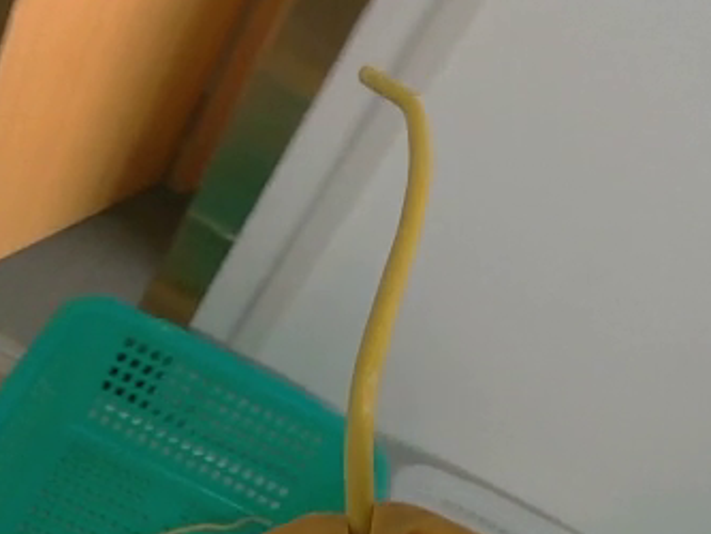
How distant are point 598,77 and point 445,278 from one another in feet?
0.62

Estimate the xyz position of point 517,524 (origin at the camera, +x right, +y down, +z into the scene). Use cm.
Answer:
(12.9, 20.4, 66.7)

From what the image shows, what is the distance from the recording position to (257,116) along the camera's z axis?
607 millimetres

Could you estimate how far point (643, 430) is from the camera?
67.7cm

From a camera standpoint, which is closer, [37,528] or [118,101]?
[37,528]

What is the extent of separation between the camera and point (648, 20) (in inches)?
20.85

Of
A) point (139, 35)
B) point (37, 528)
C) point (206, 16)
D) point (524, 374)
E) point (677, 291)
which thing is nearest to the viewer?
point (37, 528)

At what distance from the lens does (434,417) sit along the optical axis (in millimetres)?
716

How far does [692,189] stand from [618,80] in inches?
3.73

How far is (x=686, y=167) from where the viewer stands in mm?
570

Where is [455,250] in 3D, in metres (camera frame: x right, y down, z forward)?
(0.077, -0.013, 0.636)

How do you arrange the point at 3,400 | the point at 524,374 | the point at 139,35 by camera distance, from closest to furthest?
the point at 3,400
the point at 524,374
the point at 139,35

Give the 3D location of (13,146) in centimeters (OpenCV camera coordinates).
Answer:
(-63.8, -22.6, 154.0)

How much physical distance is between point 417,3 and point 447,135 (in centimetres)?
9.6

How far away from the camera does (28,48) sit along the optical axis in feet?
4.52

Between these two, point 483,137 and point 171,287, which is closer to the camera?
point 483,137

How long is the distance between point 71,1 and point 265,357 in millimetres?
961

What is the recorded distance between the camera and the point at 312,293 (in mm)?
687

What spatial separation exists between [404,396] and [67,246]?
1.44 m

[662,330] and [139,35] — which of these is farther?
[139,35]

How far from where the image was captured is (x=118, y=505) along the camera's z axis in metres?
0.61

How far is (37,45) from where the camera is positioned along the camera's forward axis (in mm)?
1402

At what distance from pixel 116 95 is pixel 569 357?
1.42 meters
